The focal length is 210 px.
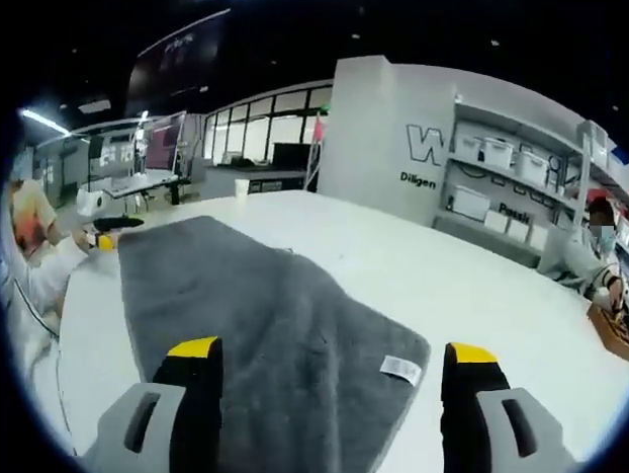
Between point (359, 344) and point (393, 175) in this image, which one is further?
point (393, 175)

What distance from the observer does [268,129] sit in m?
4.377

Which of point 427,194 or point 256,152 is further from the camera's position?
point 256,152

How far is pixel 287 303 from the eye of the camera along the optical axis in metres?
0.285

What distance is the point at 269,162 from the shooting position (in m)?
3.747

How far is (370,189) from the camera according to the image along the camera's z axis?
107.30 inches

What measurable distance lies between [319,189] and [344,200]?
0.425 m

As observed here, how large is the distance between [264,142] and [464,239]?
173.51 inches

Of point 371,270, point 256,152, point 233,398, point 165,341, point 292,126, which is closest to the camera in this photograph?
point 233,398

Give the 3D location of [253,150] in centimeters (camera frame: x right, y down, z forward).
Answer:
(-151.3, -211.6, 481.8)

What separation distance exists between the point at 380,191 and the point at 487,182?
1.397 m

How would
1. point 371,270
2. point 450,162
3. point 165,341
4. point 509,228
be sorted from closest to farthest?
point 165,341
point 371,270
point 509,228
point 450,162

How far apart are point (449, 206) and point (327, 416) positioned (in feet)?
7.340

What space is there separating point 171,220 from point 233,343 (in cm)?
57.2

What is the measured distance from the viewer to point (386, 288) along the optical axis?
1.259 ft

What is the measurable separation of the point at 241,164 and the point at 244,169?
391mm

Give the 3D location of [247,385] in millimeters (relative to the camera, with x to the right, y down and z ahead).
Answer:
(-69, 146, 167)

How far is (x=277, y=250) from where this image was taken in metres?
0.460

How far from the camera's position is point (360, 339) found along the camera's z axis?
0.250 meters

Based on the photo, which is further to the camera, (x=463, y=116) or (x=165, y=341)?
(x=463, y=116)

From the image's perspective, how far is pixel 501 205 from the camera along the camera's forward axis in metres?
1.719

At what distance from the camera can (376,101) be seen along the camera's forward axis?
2.323m

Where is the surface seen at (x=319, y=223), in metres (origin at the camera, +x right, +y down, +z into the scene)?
(0.015, -0.044, 0.715)
